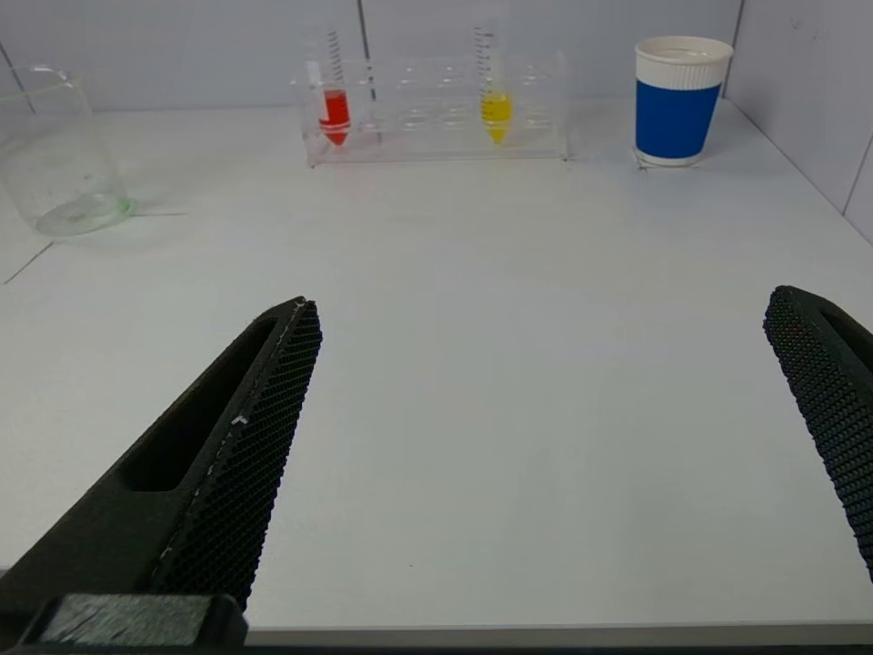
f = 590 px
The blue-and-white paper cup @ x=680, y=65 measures 6.2 cm across.
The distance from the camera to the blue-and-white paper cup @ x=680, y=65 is 44.6 cm.
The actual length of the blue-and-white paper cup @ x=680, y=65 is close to 10.8 cm.
